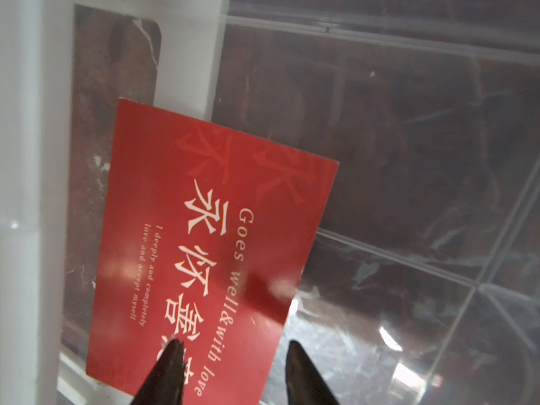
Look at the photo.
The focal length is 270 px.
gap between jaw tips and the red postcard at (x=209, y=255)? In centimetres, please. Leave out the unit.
3.6
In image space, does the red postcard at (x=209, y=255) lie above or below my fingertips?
above
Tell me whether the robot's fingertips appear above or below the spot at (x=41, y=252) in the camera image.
below
